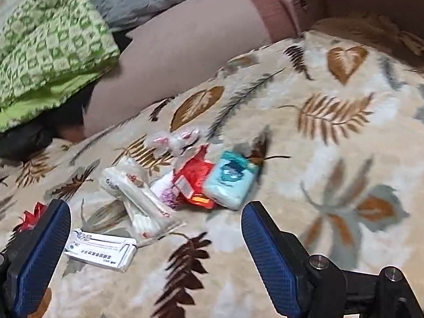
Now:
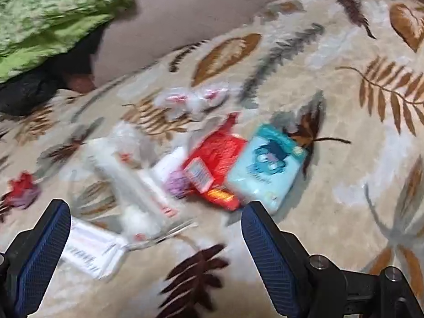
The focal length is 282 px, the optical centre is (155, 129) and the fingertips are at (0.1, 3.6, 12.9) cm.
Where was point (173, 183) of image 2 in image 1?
[166, 197]
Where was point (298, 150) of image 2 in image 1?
[252, 166]
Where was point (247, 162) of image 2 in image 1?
[216, 175]
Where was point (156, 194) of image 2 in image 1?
[156, 203]
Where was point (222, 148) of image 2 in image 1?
[198, 169]
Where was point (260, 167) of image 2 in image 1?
[225, 177]
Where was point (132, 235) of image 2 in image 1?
[140, 234]
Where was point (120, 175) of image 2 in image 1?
[130, 191]
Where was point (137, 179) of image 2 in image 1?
[142, 193]
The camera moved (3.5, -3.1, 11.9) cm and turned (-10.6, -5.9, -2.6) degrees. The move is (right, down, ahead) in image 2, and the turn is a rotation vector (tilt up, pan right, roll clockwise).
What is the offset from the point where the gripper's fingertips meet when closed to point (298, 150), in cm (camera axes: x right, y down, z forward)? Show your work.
In image 1: (252, 166)
Lens distortion: noticeable, but triangulation still works here
With the camera's turn undone = (252, 166) rotated by (10.6, 5.9, 2.6) degrees = (284, 119)
Disparity in y = 119 - 150 = -31 px
Pixels from centre = 119 - 129 = -10 px
Depth = (focal length * move down - pixels from centre * move ahead) / disparity = (282 * (-3.1) - (-10) * 11.9) / (-31) = (-874.2 - (-119)) / (-31) = -755.2 / (-31) = 24.4 cm
Right of the camera ~ 13.7 cm
Down from the camera ~ 2.0 cm
Offset = (right, down, depth) - fingertips = (13.7, 2.0, 24.4) - (0.1, 3.6, 12.9) = (13.6, -1.6, 11.5) cm
Would the fingertips close on that exact spot? no
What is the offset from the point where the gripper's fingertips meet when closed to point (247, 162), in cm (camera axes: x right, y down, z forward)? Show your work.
In image 1: (216, 175)
Lens distortion: small
With the camera's turn undone = (216, 175) rotated by (10.6, 5.9, 2.6) degrees = (245, 126)
Disparity in y = 126 - 162 = -36 px
Pixels from centre = 126 - 129 = -3 px
Depth = (focal length * move down - pixels from centre * move ahead) / disparity = (282 * (-3.1) - (-3) * 11.9) / (-36) = (-874.2 - (-35.7)) / (-36) = -838.5 / (-36) = 23.3 cm
Right of the camera ~ 7.9 cm
Down from the camera ~ 2.9 cm
Offset = (right, down, depth) - fingertips = (7.9, 2.9, 23.3) - (0.1, 3.6, 12.9) = (7.8, -0.7, 10.4) cm
Would the fingertips close on that exact spot? no
